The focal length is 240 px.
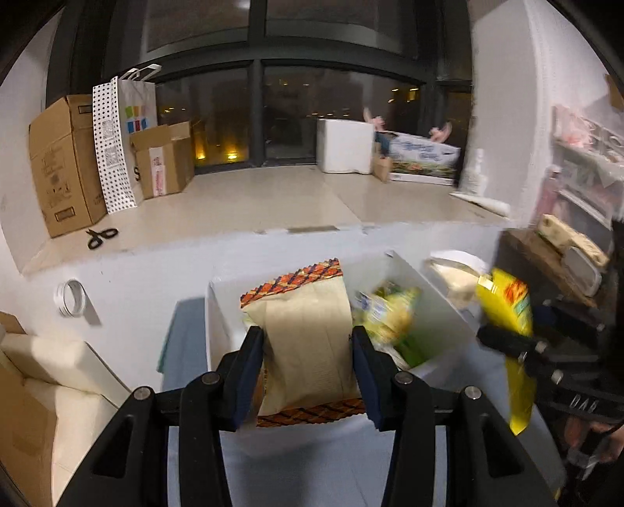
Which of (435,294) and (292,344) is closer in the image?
(292,344)

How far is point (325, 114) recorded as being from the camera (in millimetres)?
757

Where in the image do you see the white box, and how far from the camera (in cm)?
(440, 307), 27.7 cm

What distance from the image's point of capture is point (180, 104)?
24.29 inches

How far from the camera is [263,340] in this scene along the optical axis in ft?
0.37

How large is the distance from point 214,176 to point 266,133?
0.25 m

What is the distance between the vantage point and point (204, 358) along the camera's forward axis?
0.33 m

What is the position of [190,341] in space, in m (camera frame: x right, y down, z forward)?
(-0.194, 0.118, 0.351)

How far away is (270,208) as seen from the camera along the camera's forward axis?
1.547 feet

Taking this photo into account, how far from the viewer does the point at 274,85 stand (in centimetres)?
66.0

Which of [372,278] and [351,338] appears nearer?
[351,338]

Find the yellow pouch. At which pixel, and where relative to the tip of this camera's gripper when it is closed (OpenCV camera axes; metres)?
(507, 307), offset (0.155, -0.006, 0.005)

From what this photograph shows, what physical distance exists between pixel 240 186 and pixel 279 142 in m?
0.32

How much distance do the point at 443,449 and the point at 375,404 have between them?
0.28 m

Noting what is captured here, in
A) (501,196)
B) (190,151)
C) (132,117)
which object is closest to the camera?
(132,117)

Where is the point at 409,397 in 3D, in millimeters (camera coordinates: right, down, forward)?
(32, 40, 63)

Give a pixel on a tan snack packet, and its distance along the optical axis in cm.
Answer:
(307, 343), 11.3 cm

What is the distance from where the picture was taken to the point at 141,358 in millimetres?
515

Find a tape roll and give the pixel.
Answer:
(71,298)

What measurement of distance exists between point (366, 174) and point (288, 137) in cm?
32.4

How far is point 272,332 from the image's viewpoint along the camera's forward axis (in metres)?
0.12

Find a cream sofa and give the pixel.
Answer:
(58, 374)
